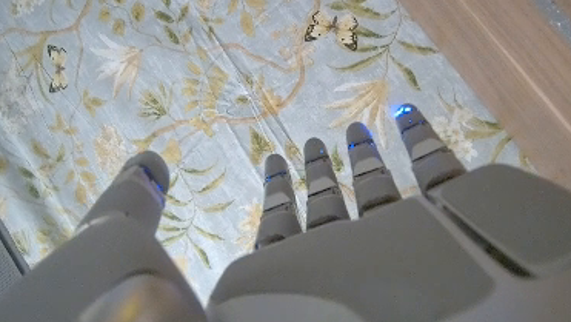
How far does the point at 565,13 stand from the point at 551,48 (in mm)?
44

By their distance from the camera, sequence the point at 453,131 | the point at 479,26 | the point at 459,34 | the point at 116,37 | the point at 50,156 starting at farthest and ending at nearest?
the point at 50,156 → the point at 116,37 → the point at 453,131 → the point at 459,34 → the point at 479,26

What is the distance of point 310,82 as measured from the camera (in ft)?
1.737

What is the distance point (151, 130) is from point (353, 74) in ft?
1.176

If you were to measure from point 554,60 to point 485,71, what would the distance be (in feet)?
0.445

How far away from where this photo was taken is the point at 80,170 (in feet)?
2.128

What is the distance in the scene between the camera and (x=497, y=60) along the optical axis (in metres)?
0.345

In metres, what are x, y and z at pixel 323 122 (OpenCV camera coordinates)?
(0.060, -0.056, 0.530)

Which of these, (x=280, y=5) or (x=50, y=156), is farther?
(x=50, y=156)

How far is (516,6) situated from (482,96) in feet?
0.717

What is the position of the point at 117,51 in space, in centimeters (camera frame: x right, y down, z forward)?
(-30.2, -18.2, 60.9)

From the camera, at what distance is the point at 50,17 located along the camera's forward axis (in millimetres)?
640

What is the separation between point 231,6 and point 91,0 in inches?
10.89

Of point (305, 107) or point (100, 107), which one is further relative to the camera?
point (100, 107)

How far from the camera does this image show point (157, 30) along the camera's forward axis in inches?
23.08

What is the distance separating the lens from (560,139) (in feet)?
1.113

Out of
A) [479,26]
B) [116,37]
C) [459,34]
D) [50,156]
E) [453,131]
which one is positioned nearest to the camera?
[479,26]

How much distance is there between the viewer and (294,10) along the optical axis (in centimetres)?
52.6

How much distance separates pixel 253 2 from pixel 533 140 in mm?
427

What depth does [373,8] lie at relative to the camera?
49.9cm

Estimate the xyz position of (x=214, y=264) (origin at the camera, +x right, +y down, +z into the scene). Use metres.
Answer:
(-0.121, 0.161, 0.594)

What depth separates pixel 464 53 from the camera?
408 millimetres

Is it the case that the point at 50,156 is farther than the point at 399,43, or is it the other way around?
the point at 50,156
